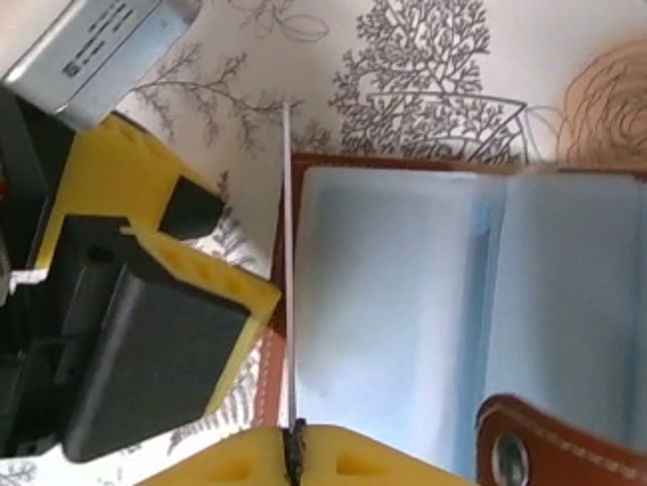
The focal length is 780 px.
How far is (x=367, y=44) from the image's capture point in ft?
0.735

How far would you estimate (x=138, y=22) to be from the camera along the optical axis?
154 mm

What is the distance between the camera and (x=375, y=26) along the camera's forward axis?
22.2 cm

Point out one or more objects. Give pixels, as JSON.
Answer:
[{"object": "thin credit card", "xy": [287, 271]}]

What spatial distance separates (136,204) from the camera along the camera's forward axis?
248 millimetres

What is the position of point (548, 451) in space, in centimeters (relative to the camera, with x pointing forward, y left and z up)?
(14.8, -4.1, -3.8)

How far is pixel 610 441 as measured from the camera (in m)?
0.139

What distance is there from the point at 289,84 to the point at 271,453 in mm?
176

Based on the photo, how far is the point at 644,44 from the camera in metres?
0.172

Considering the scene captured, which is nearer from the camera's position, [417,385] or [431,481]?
[431,481]

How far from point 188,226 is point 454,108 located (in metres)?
0.104

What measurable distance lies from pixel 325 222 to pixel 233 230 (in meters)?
0.053

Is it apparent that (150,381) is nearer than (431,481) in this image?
No

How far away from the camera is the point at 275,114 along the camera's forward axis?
0.249 m

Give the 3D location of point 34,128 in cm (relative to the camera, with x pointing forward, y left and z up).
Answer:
(21.6, 8.2, 3.3)

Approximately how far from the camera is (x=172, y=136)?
285 mm

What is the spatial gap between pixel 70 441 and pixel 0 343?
1.50 inches

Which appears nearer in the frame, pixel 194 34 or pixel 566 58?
pixel 566 58
